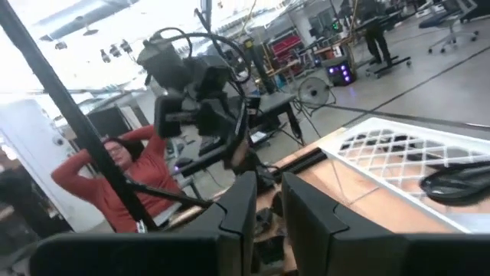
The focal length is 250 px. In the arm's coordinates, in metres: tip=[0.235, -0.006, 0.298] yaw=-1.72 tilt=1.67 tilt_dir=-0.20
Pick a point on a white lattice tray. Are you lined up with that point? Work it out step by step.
White lattice tray: at (377, 159)
Where the gripper would land if it went straight down: below the image
Error right in the image ≈ 0.143 m
Error up in the image ≈ 0.268 m
Image right, in the arm's axes = (cos(yaw), sin(yaw)) = (cos(-1.72), sin(-1.72)) = (-0.149, -0.989)
Image up, in the arm's axes = (-sin(yaw), cos(yaw)) = (0.989, -0.149)
Move = error right × image right + error up × image up = 0.143 × (-0.149, -0.989) + 0.268 × (0.989, -0.149) = (0.244, -0.181) m
New position = tip + move = (0.235, -0.006) + (0.244, -0.181) = (0.479, -0.187) m
Length of the move = √(0.244² + (-0.181)²) = 0.304 m
Lined up (within 0.02 m)? 0.304 ≥ 0.02, so no
